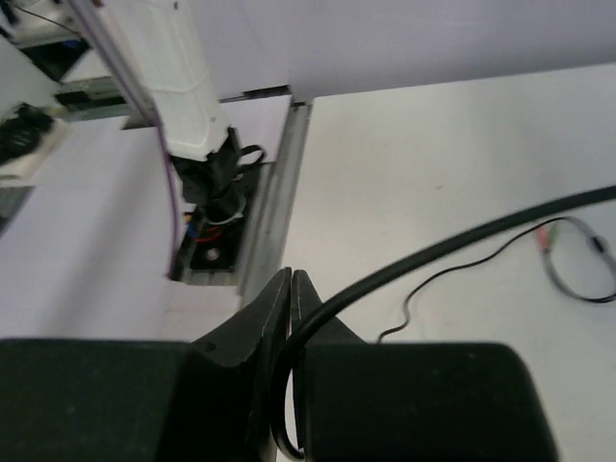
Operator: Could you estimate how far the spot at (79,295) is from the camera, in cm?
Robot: Approximately 54.6 cm.
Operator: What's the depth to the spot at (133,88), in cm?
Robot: Looks like 73.5 cm.
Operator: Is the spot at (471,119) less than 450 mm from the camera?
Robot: no
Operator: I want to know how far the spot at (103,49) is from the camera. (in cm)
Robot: The depth is 64.9 cm.
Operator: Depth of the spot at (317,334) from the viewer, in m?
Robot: Maybe 0.084 m.
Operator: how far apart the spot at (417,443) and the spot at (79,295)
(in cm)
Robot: It comes to 62.5 cm.
